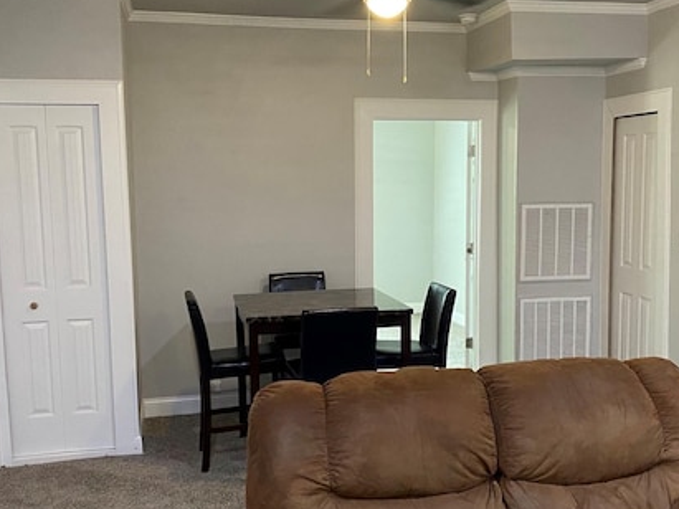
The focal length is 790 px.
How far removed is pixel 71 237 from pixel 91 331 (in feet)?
1.76

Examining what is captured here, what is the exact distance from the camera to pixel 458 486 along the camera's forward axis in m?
2.31

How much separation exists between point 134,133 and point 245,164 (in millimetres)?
726

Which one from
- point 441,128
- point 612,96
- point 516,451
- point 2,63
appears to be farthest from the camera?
point 441,128

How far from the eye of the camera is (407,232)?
8564 mm

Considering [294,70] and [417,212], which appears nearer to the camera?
[294,70]

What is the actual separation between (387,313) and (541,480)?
1984 millimetres

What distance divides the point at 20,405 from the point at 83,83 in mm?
1790

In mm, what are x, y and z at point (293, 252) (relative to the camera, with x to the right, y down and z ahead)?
(-313, -16, 5434)

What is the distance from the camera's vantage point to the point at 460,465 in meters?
2.30

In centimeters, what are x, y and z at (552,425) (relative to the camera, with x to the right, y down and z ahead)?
(65, 52, 236)

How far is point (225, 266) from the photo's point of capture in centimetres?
534

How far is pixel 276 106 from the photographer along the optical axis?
210 inches

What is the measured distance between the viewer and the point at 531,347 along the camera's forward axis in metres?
5.46

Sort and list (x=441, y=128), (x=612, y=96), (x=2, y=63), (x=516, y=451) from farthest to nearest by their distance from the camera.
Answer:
(x=441, y=128) → (x=612, y=96) → (x=2, y=63) → (x=516, y=451)

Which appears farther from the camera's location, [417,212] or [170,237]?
[417,212]

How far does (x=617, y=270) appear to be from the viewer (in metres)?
5.38

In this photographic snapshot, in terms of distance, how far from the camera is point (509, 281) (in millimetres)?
5459

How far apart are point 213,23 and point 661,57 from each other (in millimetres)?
2812

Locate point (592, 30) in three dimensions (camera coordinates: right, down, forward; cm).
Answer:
(157, -139, 485)

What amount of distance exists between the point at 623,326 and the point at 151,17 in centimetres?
371

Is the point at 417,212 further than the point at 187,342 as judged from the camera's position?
Yes

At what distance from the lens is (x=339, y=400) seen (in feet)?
7.64
